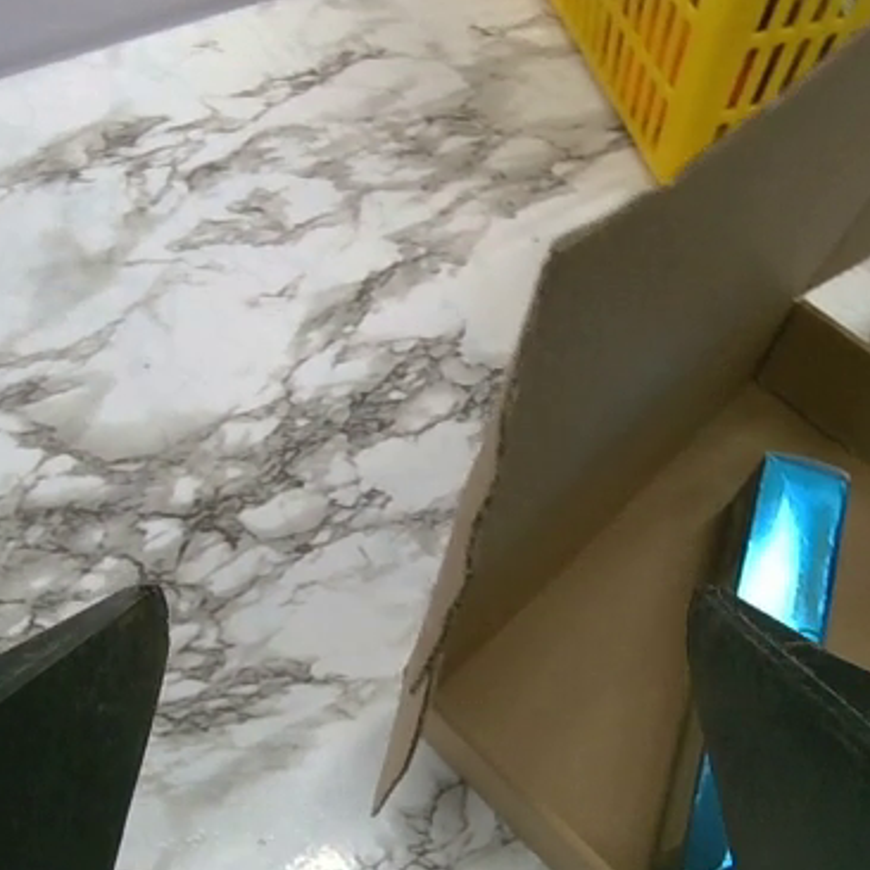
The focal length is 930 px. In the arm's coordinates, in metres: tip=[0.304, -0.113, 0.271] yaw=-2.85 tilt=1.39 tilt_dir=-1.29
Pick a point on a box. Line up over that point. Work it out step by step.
Box: pixel (500, 688)
Going straight down, the gripper lands at: (401, 855)
Gap right in the image ≈ 0.040 m
Gap up in the image ≈ 0.068 m
Image right, in the arm's axes = (cos(yaw), sin(yaw)) = (cos(-2.85), sin(-2.85)) = (-0.958, -0.287)
Image up, in the arm's axes = (-sin(yaw), cos(yaw)) = (0.287, -0.958)
Move = gap right × image right + gap up × image up = 0.040 × (-0.958, -0.287) + 0.068 × (0.287, -0.958) = (-0.019, -0.077) m
Goal = tip + move = (0.304, -0.113) + (-0.019, -0.077) = (0.285, -0.190) m
Length of the move = √((-0.019)² + (-0.077)²) = 0.079 m
Lined up before moving (within 0.02 m)? 0.079 ≥ 0.02, so no
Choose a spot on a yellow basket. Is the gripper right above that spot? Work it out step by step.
Yellow basket: pixel (697, 10)
Going straight down, the gripper lands at: (401, 855)
Gap right in the image ≈ 0.125 m
Gap up in the image ≈ 0.355 m
Image right, in the arm's axes = (cos(yaw), sin(yaw)) = (cos(-2.85), sin(-2.85)) = (-0.958, -0.287)
Image up, in the arm's axes = (-sin(yaw), cos(yaw)) = (0.287, -0.958)
Move = gap right × image right + gap up × image up = 0.125 × (-0.958, -0.287) + 0.355 × (0.287, -0.958) = (-0.018, -0.376) m
Goal = tip + move = (0.304, -0.113) + (-0.018, -0.376) = (0.286, -0.489) m
Length of the move = √((-0.018)² + (-0.376)²) = 0.376 m
Lined up (within 0.02 m)? 0.376 ≥ 0.02, so no
